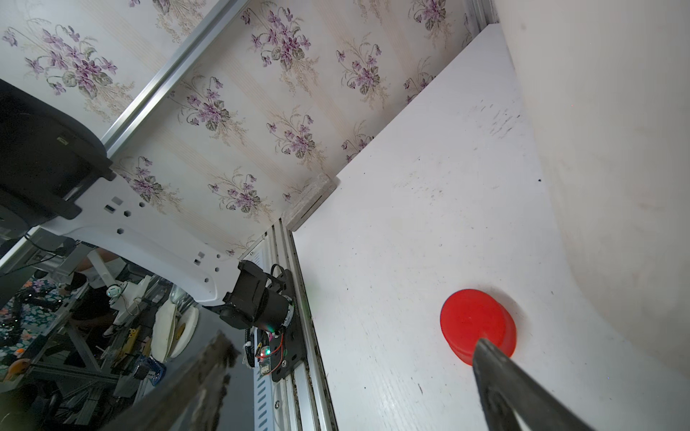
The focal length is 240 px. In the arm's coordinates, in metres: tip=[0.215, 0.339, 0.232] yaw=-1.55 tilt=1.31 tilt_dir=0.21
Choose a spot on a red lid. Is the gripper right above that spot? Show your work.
Red lid: at (475, 318)
Where the gripper would land: (490, 424)
Offset right in the image ~ 0.023 m (measured in the arm's xy plane; from this camera angle, the point appears left of the landing spot)
Offset up in the image ~ 0.076 m
Image right, in the arm's axes = (cos(yaw), sin(yaw)) = (cos(-1.55), sin(-1.55)) = (0.021, -1.000)
Image up, in the arm's axes = (-sin(yaw), cos(yaw)) = (1.000, 0.021)
Move = offset right * image right + offset up * image up = 0.023 * (0.021, -1.000) + 0.076 * (1.000, 0.021) = (0.076, -0.021) m
Goal = tip + move = (0.215, 0.339) + (0.076, -0.021) = (0.291, 0.318) m
Length of the move = sqrt(0.076**2 + (-0.021)**2) = 0.079 m
Lined up (within 0.02 m)? 0.079 >= 0.02, so no
